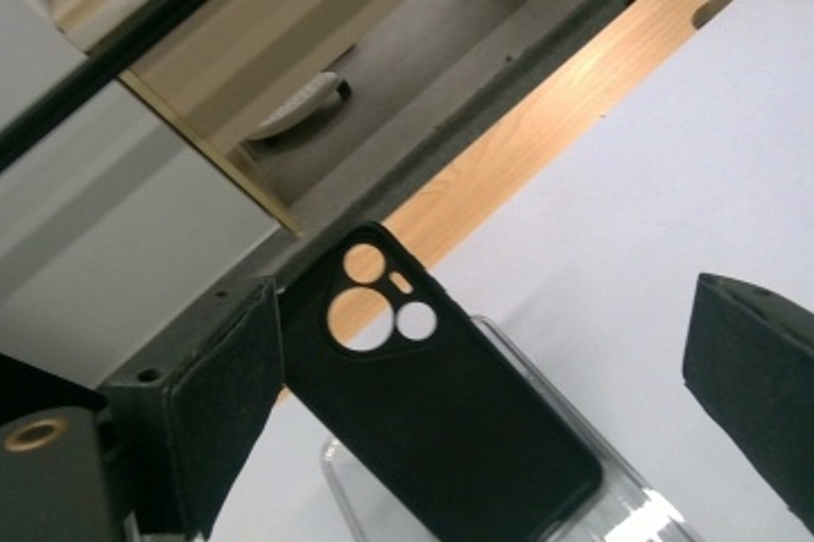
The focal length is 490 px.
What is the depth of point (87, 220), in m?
1.140
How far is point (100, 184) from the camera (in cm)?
111.6
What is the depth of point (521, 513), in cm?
22.6
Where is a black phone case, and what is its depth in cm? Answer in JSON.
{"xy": [428, 403], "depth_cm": 22.2}
